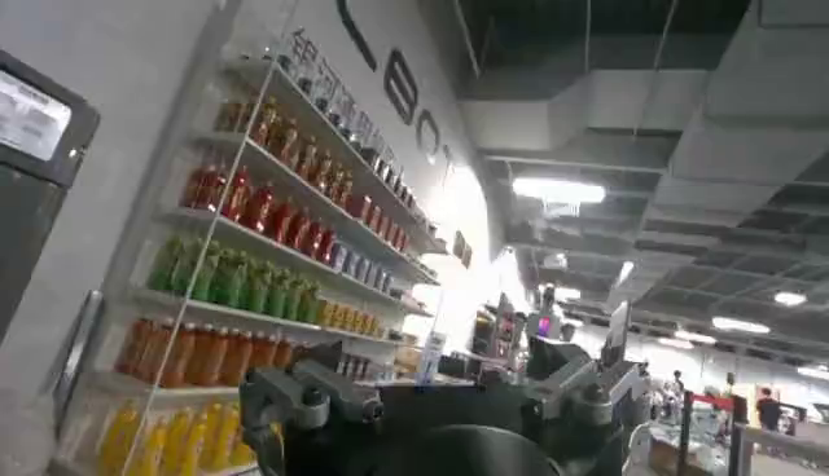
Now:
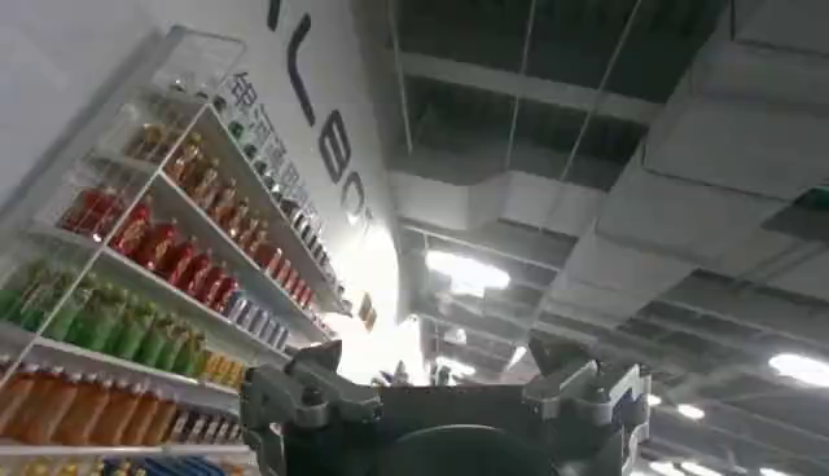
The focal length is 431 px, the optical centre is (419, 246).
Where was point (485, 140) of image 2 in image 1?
[558, 44]
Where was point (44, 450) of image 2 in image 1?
[215, 391]
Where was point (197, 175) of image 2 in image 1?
[280, 137]
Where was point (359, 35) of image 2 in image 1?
out of view
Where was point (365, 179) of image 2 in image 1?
[437, 114]
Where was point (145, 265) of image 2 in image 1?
[255, 228]
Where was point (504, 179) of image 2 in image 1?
[586, 83]
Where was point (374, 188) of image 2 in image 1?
[448, 122]
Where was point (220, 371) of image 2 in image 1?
[337, 317]
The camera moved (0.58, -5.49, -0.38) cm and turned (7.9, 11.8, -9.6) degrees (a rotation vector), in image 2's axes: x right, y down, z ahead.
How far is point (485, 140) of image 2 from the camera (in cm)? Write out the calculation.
In image 1: (558, 44)
Lens distortion: small
Without the rotation = (558, 44) rotated by (-7.9, -11.8, 9.6) degrees = (485, 136)
Shift in y = 136 − 140 = -4 px, too small to triangulate
Estimated depth ≈ 483.2 cm
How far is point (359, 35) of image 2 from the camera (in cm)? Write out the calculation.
In image 1: out of view, so can't triangulate
Estimated depth ≈ 339.6 cm
